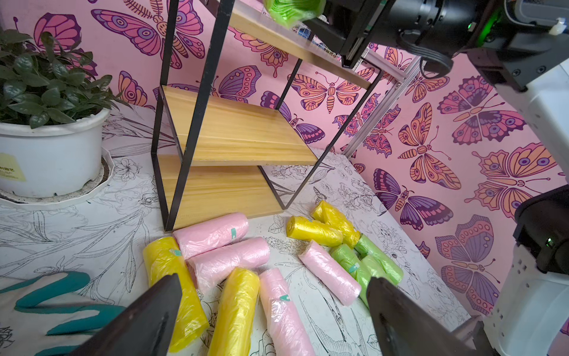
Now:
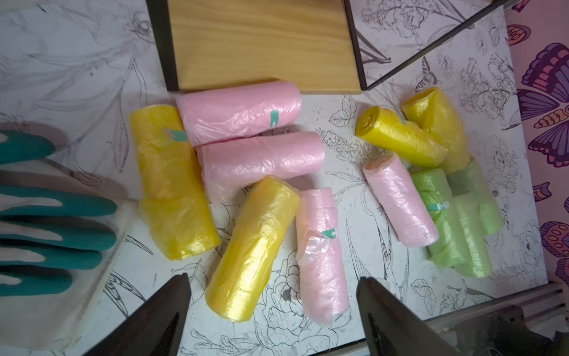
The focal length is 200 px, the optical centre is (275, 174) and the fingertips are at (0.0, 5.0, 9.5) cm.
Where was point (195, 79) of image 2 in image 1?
[181, 222]
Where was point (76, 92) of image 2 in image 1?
[102, 244]
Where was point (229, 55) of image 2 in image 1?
[200, 206]
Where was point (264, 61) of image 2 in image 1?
[222, 205]
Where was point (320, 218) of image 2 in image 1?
[276, 287]
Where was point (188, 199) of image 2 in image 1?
[187, 290]
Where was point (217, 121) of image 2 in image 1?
[200, 240]
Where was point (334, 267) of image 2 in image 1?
[295, 323]
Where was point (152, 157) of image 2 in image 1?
[161, 268]
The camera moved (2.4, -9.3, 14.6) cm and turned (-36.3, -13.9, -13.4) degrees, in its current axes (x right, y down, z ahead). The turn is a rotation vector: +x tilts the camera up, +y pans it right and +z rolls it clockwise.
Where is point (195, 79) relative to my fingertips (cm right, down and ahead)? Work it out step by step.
In image 1: (181, 222)
Lens distortion: small
With the camera's turn undone = (181, 222) rotated by (36.3, 13.9, 13.4) degrees = (238, 73)
Disparity in x = 238 - 195 = 43 px
Pixels from centre = 238 - 275 = -37 px
Depth = (focal length × move right - pixels from centre × move ahead) / disparity = (200 × 2.4 - (-37) × 14.6) / 43 = (480 - (-540.2)) / 43 = 1020.2 / 43 = 23.7 cm
Right of the camera ≈ -9.5 cm
Down from the camera ≈ -10.5 cm
Offset = (right, down, depth) - fingertips = (-9.5, -10.5, 23.7) - (0.0, 5.0, 9.5) = (-9.5, -15.5, 14.2) cm
Between the fingers? no
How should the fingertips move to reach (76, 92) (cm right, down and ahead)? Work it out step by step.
In image 1: (102, 244)
Lens distortion: small
With the camera's turn undone = (102, 244) rotated by (36.3, 13.9, 13.4) degrees = (173, 80)
Disparity in x = 173 - 76 = 97 px
Pixels from centre = 173 - 275 = -102 px
Depth = (focal length × move right - pixels from centre × move ahead) / disparity = (200 × 2.4 - (-102) × 14.6) / 97 = (480 - (-1489.2)) / 97 = 1969.2 / 97 = 20.3 cm
Right of the camera ≈ -20.3 cm
Down from the camera ≈ -7.9 cm
Offset = (right, down, depth) - fingertips = (-20.3, -7.9, 20.3) - (0.0, 5.0, 9.5) = (-20.3, -12.9, 10.8) cm
Between the fingers? no
